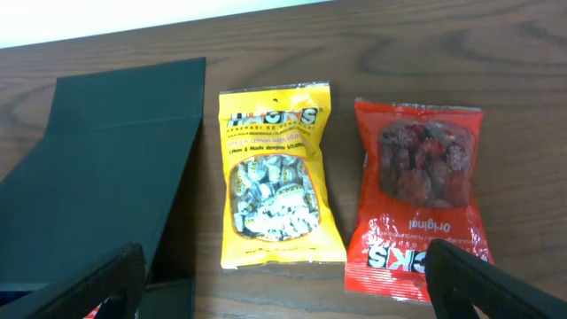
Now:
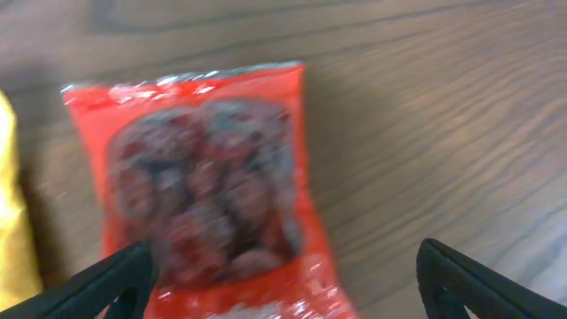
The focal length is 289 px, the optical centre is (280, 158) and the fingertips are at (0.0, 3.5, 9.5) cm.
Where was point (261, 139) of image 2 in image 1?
[455, 146]
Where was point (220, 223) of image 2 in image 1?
[427, 180]
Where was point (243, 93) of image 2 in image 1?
[449, 120]
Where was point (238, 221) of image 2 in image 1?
[435, 183]
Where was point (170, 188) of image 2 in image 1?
[405, 158]
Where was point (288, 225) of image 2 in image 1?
[459, 192]
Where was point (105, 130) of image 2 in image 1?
[376, 124]
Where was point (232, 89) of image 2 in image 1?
[443, 117]
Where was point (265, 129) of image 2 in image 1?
[458, 141]
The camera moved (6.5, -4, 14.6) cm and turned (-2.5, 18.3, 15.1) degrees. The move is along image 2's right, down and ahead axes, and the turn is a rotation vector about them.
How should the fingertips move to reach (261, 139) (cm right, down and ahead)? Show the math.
Same point in image 1: (455, 146)
Lens distortion: small
With the camera's turn undone = (455, 146) rotated by (2.5, -18.3, -15.1) degrees = (338, 107)
Parallax in x = 338 - 261 = 77 px
Pixels from centre = 338 - 280 = 58 px
Depth = (focal length * move right - pixels from centre * move ahead) / parallax = (289 * 6.5 - 58 * 14.6) / 77 = (1878.5 - 846.8) / 77 = 1031.7 / 77 = 13.4 cm
Right of the camera = (x - centre x) * depth / focal length = (261 - 280) * 13.4 / 289 = -0.9 cm
Down from the camera = (y - centre y) * depth / focal length = (139 - 158) * 13.4 / 289 = -0.9 cm
From the fingertips = (right, down, depth) - fingertips = (-0.9, -0.9, 13.4) - (0.0, 3.5, 9.5) = (-0.9, -4.4, 3.9) cm
Is that point where the fingertips would close? no
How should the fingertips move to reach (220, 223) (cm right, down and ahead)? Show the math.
Same point in image 1: (427, 180)
Lens distortion: small
With the camera's turn undone = (427, 180) rotated by (2.5, -18.3, -15.1) degrees = (324, 142)
Parallax in x = 324 - 220 = 104 px
Pixels from centre = 324 - 280 = 44 px
Depth = (focal length * move right - pixels from centre * move ahead) / parallax = (289 * 6.5 - 44 * 14.6) / 104 = (1878.5 - 642.4) / 104 = 1236.1 / 104 = 11.9 cm
Right of the camera = (x - centre x) * depth / focal length = (220 - 280) * 11.9 / 289 = -2.5 cm
Down from the camera = (y - centre y) * depth / focal length = (223 - 158) * 11.9 / 289 = 2.7 cm
From the fingertips = (right, down, depth) - fingertips = (-2.5, 2.7, 11.9) - (0.0, 3.5, 9.5) = (-2.5, -0.8, 2.4) cm
Is that point where the fingertips would close? no
